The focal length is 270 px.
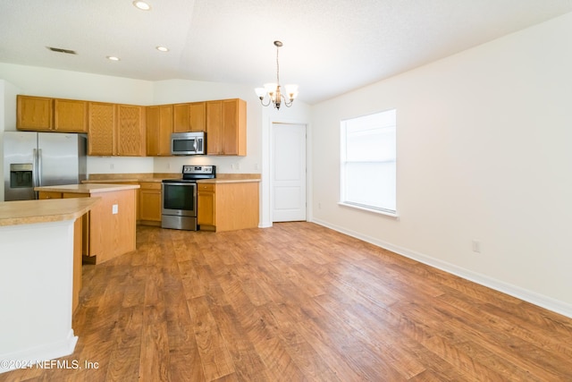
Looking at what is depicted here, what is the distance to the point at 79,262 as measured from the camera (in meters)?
2.19

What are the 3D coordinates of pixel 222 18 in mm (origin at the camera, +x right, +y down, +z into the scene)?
(-672, -1839, 2854)

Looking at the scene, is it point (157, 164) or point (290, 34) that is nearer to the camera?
point (290, 34)

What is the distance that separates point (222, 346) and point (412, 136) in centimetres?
321

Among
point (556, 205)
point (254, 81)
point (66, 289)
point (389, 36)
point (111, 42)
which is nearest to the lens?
point (66, 289)

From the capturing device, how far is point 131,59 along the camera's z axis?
4.22m

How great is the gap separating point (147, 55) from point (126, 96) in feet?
5.07

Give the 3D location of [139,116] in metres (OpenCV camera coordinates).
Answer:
(-2.84, -1.44, 5.21)

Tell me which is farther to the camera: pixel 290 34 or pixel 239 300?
pixel 290 34

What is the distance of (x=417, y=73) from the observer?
3395 millimetres

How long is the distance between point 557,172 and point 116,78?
656cm

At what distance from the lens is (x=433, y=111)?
127 inches

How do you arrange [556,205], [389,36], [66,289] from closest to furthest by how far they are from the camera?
[66,289] < [556,205] < [389,36]

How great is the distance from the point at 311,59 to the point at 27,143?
4.42 metres

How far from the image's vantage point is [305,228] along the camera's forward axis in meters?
5.17

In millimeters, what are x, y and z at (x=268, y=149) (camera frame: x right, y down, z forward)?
(-345, -813, 5293)

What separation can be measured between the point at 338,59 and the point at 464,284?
301cm

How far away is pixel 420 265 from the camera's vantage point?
3268 mm

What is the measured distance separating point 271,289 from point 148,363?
121 cm

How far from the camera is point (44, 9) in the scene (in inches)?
113

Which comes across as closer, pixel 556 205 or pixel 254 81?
pixel 556 205

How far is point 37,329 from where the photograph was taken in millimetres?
1569

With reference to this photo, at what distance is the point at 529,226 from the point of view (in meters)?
2.43
